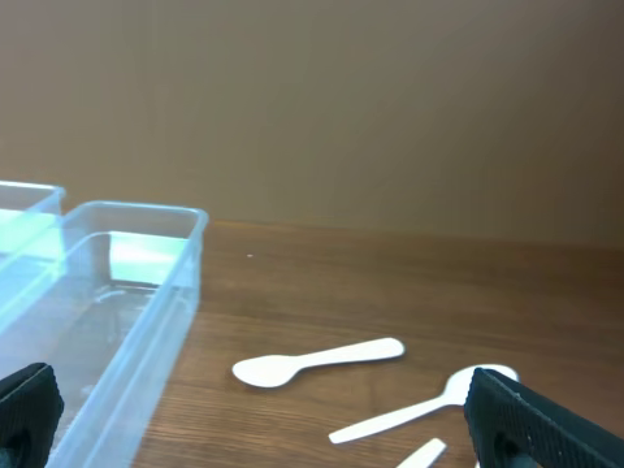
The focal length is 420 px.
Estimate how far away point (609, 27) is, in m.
0.49
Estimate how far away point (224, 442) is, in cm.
29.2
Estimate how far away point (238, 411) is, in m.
0.32
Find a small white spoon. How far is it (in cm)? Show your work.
Location: (268, 371)
Endpoints: (236, 376), (403, 351)
Size in pixels = √((403 − 236)² + (376 − 351)²) = 169 px
Physical size ≈ 15.3 cm
Distance = focal length × physical size ÷ size in pixels = 420 × 15.3 ÷ 169 = 38.0 cm
